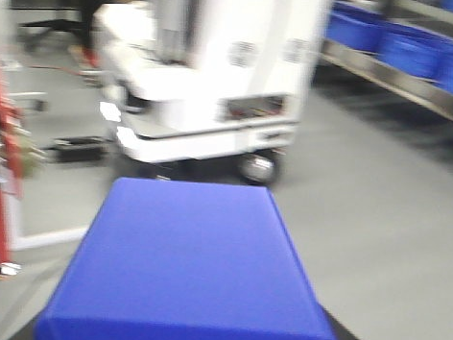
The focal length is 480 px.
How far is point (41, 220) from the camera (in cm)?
182.5
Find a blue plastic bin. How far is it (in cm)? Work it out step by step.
Pixel: (186, 272)
Edge pixels: (42, 311), (322, 311)
Size in the image = 322 - 42 = 280 px
Real size ~ 4.8 cm
Distance = focal length * real size / size in the image = 480 * 4.8 / 280 = 8.2 cm
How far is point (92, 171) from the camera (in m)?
2.14
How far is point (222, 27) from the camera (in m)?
1.61
